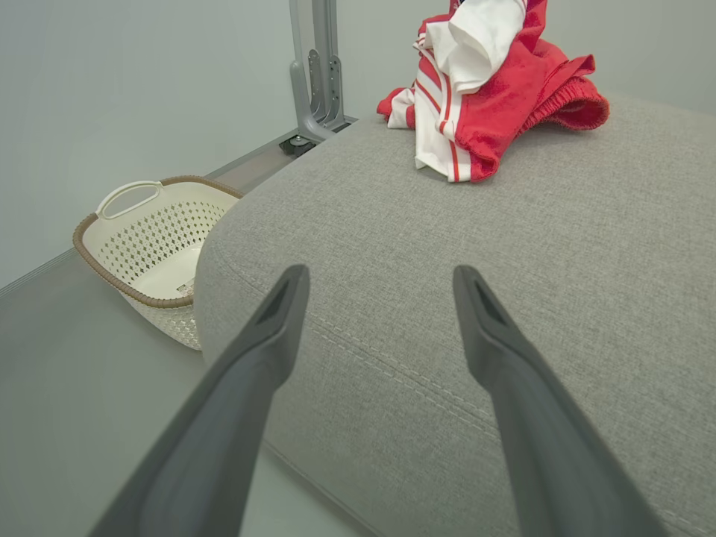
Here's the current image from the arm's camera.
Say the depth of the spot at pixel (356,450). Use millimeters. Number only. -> 230
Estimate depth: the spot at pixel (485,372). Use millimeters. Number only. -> 81
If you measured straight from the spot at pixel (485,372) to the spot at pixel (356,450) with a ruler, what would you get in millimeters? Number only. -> 177
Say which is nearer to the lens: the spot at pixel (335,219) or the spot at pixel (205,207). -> spot at pixel (335,219)
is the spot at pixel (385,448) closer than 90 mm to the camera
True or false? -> false
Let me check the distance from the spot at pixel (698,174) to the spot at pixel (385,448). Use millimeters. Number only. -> 315
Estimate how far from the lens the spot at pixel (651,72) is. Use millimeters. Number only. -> 623
